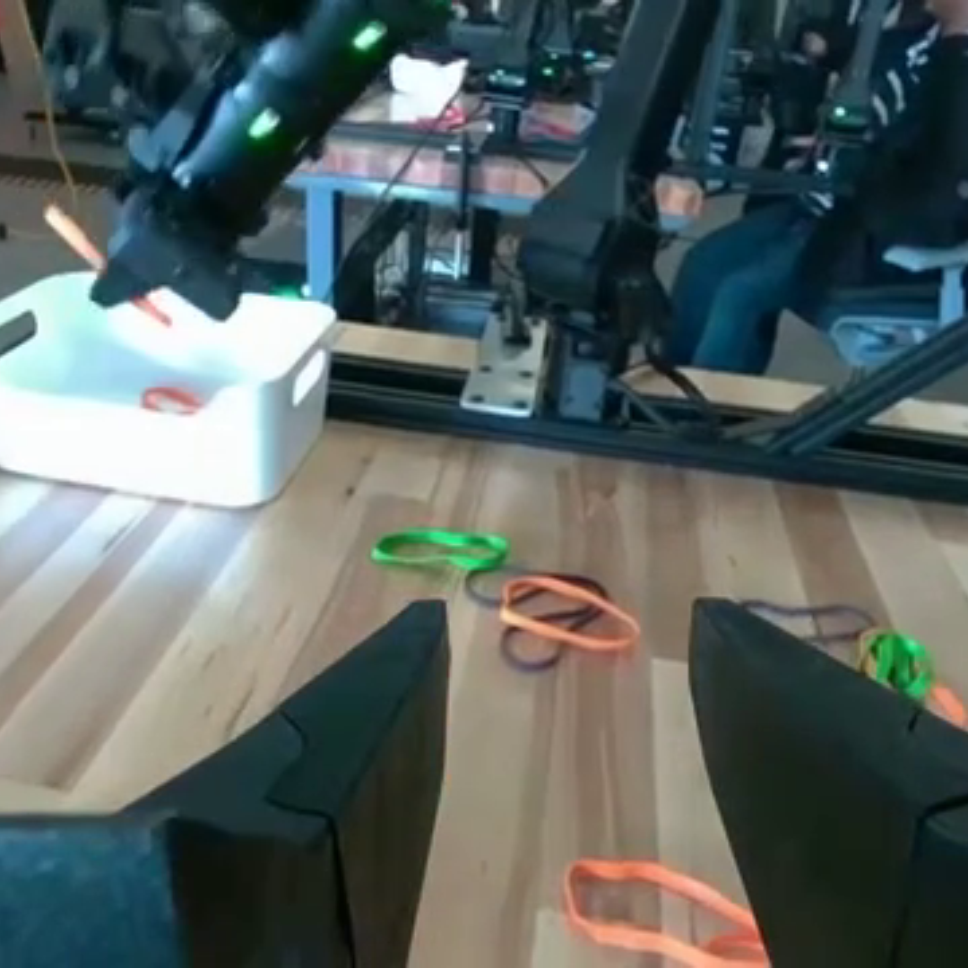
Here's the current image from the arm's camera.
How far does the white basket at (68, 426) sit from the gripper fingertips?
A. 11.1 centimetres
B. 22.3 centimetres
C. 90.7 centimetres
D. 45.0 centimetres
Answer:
D. 45.0 centimetres
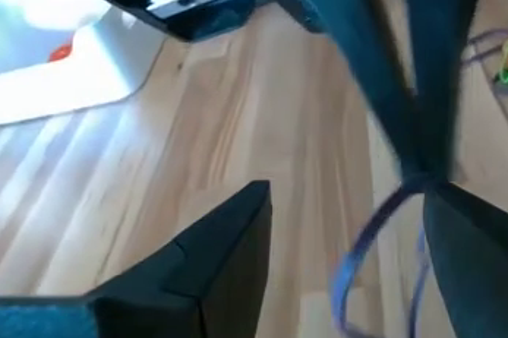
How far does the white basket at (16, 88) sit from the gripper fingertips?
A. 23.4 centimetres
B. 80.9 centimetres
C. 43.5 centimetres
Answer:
C. 43.5 centimetres
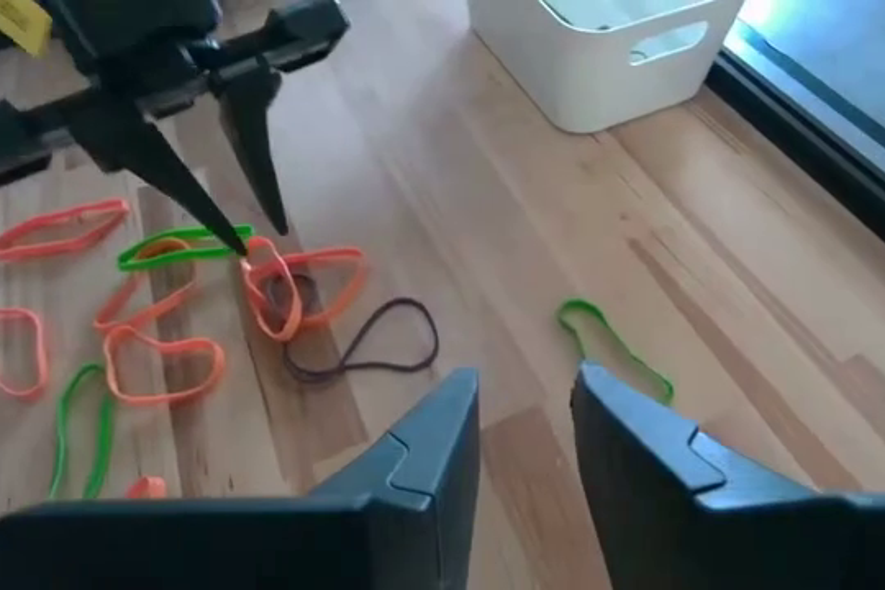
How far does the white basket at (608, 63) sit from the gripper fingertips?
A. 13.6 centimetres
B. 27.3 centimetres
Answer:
B. 27.3 centimetres
